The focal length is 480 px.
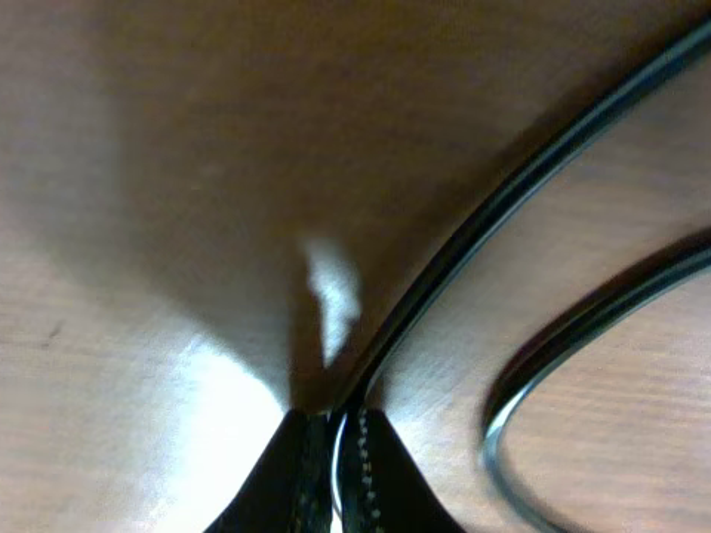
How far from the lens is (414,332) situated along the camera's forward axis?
0.09m

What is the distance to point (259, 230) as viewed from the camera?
74 millimetres

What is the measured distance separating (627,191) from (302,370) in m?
0.06

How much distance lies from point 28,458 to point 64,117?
2.96 inches

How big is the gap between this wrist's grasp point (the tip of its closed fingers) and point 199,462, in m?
0.03

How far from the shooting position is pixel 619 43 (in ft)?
0.21

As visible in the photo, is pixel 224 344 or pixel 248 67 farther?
pixel 224 344

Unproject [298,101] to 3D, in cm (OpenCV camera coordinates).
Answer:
(-0.8, -2.2, 6.4)

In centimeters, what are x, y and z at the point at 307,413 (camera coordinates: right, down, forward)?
(-1.0, 2.9, 9.4)

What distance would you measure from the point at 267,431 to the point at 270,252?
4.2cm

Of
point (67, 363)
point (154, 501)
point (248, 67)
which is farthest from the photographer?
point (154, 501)

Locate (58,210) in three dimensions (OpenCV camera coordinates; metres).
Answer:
(-0.044, -0.008, 0.070)

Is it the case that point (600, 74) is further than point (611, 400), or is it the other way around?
point (611, 400)

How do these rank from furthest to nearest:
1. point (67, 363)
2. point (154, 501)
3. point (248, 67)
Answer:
point (154, 501) > point (67, 363) > point (248, 67)

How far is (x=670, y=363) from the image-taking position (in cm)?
9.5

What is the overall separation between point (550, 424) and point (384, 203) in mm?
63

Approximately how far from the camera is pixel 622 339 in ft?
0.30

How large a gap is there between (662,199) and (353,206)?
4.8 cm

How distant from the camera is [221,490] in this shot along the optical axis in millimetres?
107

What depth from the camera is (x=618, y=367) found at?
9.5 centimetres

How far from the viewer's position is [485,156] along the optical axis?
7.0cm

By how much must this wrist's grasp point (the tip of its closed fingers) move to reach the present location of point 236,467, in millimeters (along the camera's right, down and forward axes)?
(-21, 10, 8)

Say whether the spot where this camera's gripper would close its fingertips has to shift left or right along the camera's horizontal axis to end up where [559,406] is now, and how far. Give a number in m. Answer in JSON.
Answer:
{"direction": "right", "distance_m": 0.046}

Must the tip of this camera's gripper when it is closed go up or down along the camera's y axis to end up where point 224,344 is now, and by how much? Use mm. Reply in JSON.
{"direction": "up", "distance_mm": 20}

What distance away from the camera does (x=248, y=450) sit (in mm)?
100

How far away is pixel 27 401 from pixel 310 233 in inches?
2.57

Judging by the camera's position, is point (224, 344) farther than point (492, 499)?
No
